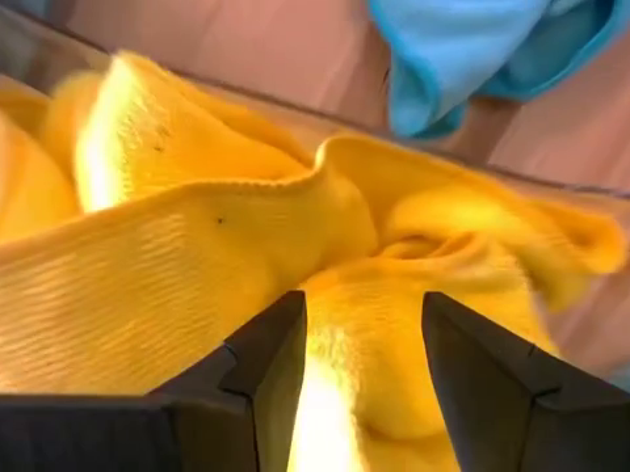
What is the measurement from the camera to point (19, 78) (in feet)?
0.70

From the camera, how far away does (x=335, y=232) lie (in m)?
0.13

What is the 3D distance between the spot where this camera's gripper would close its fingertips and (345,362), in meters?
0.02

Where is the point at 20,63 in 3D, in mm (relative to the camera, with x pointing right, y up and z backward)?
(-145, 85, -214)

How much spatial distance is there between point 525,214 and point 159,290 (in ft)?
0.35

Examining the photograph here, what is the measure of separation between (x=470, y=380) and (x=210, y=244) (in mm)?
70

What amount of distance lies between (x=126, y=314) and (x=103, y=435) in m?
0.07

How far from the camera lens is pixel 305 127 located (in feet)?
0.70

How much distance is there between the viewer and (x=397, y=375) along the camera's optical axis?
4.59 inches

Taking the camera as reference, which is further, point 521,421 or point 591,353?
point 591,353

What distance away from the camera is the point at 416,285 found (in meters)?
0.12

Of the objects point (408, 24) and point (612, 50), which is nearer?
point (408, 24)

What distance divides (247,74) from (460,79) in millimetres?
102

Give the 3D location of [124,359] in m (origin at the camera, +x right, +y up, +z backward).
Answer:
(-0.046, -0.030, -0.104)

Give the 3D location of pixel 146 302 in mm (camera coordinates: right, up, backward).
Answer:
(-41, -16, -106)

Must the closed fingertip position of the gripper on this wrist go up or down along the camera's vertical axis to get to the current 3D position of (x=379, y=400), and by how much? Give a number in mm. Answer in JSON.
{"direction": "down", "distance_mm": 25}

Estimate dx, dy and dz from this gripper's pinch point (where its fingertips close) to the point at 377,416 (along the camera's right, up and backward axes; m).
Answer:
(0.003, -0.030, -0.008)

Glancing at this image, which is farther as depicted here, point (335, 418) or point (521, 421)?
point (335, 418)

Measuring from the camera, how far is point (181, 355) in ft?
0.36

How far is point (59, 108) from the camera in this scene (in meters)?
0.14

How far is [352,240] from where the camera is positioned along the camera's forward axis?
13.2cm

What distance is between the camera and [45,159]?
0.13 m

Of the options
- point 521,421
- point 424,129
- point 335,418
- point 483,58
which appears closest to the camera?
point 521,421

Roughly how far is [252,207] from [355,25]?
0.14 m

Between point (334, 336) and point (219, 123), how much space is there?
0.231 ft

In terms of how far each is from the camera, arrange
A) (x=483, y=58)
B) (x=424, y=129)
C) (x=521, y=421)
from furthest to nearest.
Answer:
(x=424, y=129) > (x=483, y=58) > (x=521, y=421)

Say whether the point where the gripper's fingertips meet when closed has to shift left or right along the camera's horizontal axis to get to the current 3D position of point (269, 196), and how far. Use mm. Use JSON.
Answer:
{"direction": "left", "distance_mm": 26}
